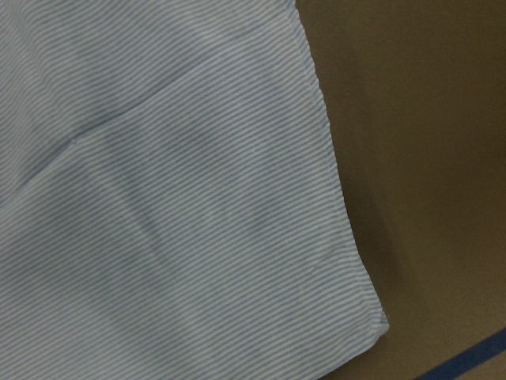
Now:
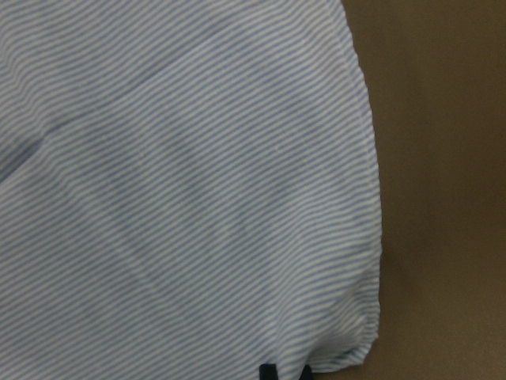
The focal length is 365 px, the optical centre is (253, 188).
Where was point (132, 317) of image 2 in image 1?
[133, 282]
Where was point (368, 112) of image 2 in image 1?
[328, 123]
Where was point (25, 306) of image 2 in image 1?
[52, 269]
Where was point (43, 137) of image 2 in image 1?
[71, 139]
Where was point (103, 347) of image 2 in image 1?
[110, 304]
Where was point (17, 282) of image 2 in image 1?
[46, 250]
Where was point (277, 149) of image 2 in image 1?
[253, 152]
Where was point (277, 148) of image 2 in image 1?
[253, 151]
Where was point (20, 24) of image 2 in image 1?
[52, 48]
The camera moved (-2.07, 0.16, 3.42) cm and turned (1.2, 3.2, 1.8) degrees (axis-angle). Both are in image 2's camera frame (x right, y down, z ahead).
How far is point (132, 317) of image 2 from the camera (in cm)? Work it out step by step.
Match in image 1: (133, 282)
Lens distortion: small
Without the rotation = (133, 282) rotated by (-1.2, -3.2, -1.8) degrees = (112, 296)
Shift in y = 296 − 317 = -21 px
Pixels from centre = 296 − 188 = 108 px
Depth = (focal length × move down − pixels from centre × move ahead) ÷ shift = (365 × 0.16 − 108 × 3.42) ÷ (-21) = (58.4 − 369.36) ÷ (-21) = -310.96 ÷ (-21) = 14.8 cm
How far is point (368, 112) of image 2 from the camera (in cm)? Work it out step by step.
Match in image 1: (328, 123)
Lens distortion: small
Without the rotation = (328, 123) rotated by (-1.2, -3.2, -1.8) degrees = (305, 129)
Shift in x = 305 − 368 = -63 px
Pixels from centre = 305 − 253 = 52 px
Depth = (focal length × move right − pixels from centre × move ahead) ÷ shift = (365 × (-2.07) − 52 × 3.42) ÷ (-63) = (-755.55 − 177.84) ÷ (-63) = -933.39 ÷ (-63) = 14.8 cm
